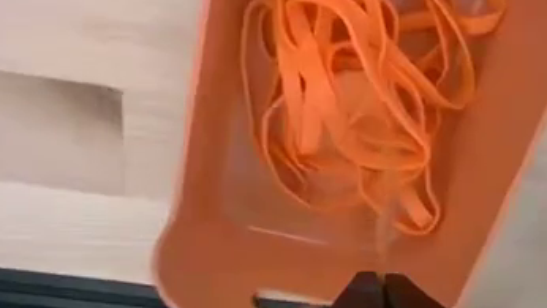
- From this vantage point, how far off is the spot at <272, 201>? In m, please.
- 0.213 metres
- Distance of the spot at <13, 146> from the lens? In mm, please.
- 221 millimetres
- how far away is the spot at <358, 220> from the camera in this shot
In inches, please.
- 8.2 inches
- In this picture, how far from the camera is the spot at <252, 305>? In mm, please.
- 183 millimetres
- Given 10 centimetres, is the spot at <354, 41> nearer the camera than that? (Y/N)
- N
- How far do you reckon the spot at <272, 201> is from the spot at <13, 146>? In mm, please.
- 107 millimetres
